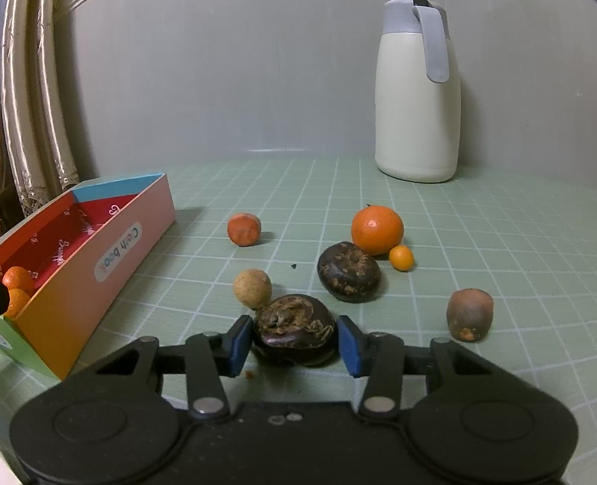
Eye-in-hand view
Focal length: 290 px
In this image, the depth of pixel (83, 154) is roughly 635 mm.
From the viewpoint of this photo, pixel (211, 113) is 525 mm away.
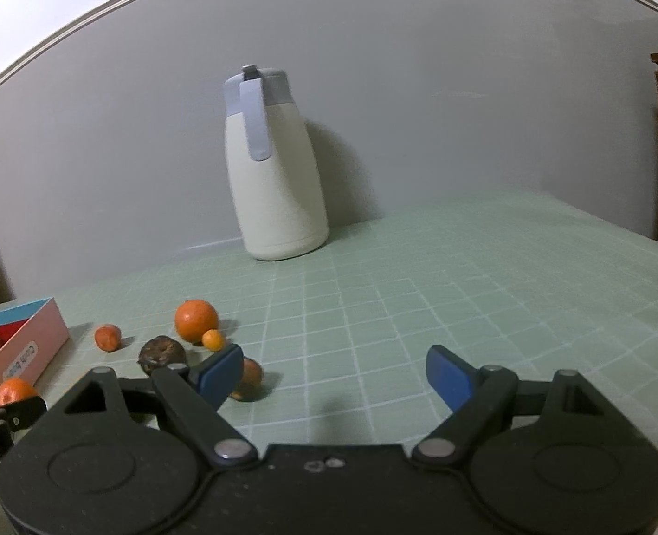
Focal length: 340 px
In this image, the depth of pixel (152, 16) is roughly 453 mm.
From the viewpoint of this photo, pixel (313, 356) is 262 mm away.
